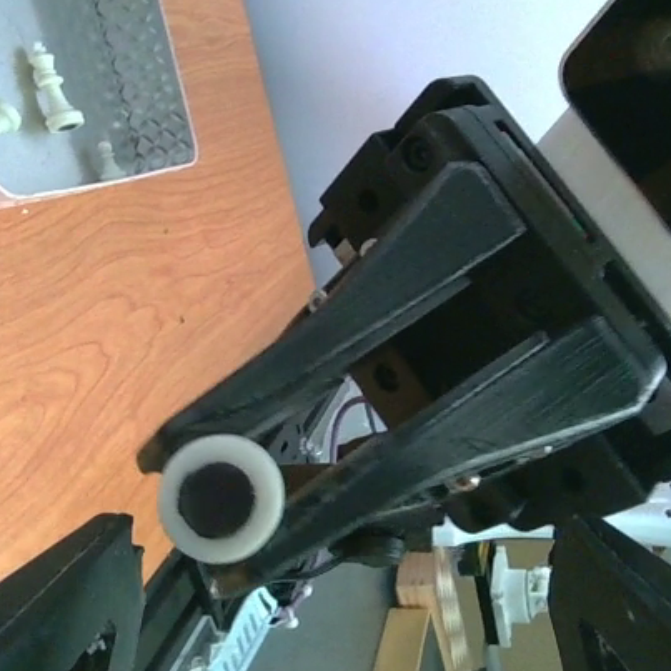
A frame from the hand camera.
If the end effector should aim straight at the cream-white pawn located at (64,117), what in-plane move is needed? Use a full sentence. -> Aligning the claw with the cream-white pawn located at (64,117) in the gripper frame takes 149 millimeters to the left and 25 millimeters up.
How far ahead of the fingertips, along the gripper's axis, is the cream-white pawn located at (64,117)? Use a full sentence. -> The approach-axis offset between the TCP and the cream-white pawn located at (64,117) is 282 millimeters.
